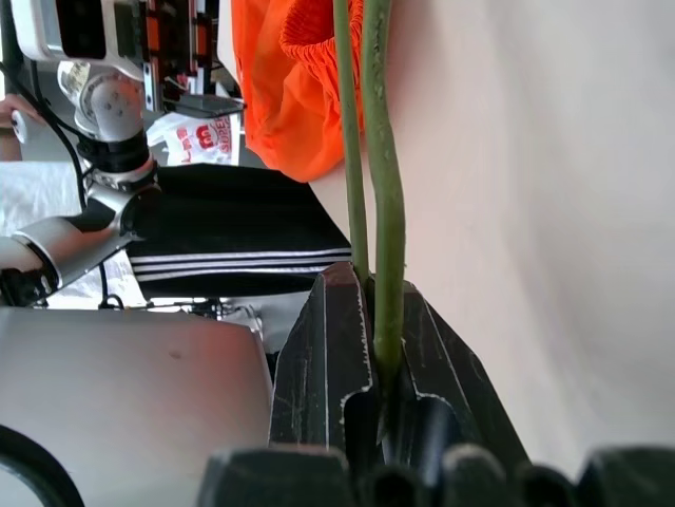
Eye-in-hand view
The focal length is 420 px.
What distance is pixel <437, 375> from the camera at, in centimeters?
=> Roughly 6.0 cm.
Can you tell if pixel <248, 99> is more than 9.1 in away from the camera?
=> Yes.
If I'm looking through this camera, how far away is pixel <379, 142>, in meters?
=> Roughly 0.062 m.
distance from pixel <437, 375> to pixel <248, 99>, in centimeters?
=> Roughly 33.0 cm.
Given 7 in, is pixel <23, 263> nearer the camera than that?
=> No.
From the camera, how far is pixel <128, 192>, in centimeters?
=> Roughly 41.8 cm.
